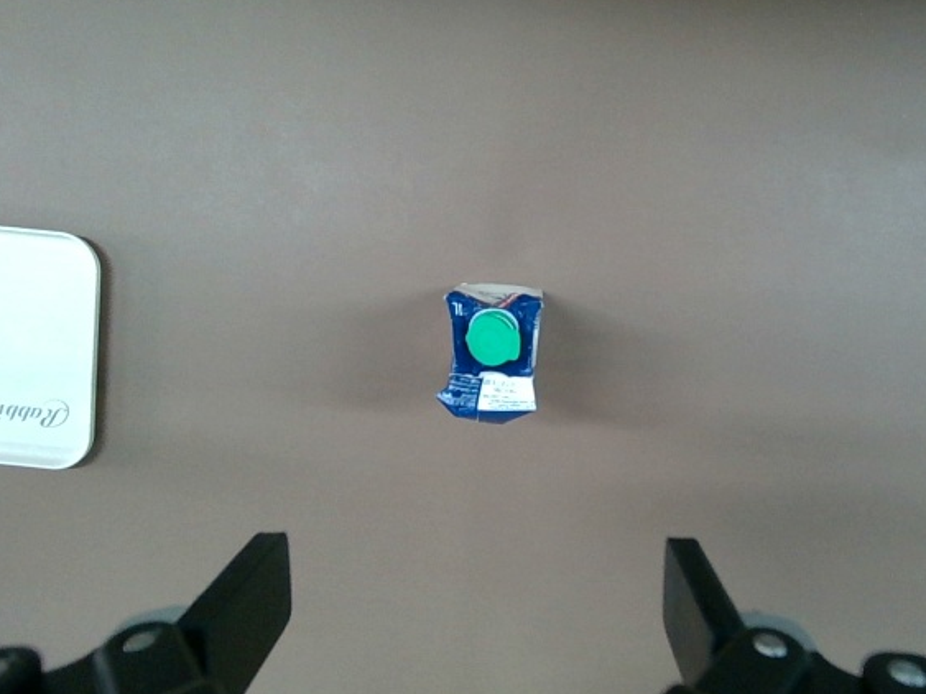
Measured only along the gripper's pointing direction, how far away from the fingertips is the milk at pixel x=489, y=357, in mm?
227 millimeters
